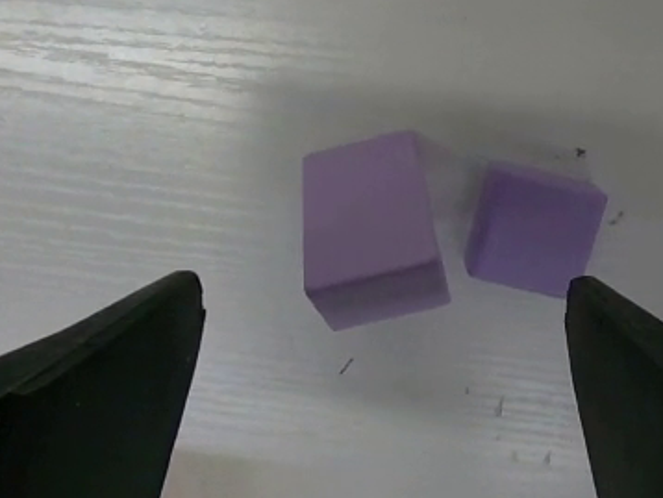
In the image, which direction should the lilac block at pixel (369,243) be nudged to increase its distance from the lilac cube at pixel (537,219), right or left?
Left.

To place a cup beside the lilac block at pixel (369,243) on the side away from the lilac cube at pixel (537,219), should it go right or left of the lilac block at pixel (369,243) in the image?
Left.

